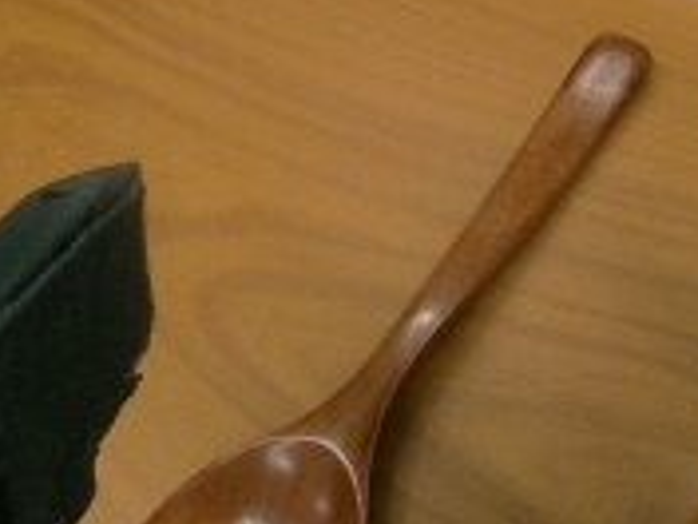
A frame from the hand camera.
Estimate the distance from the camera to the spoon at pixel (418, 315). Report lengths in centimeters.
=> Approx. 18.6cm
the depth at the point at (505, 69)? Report lengths in centimeters.
=> Approx. 21.6cm
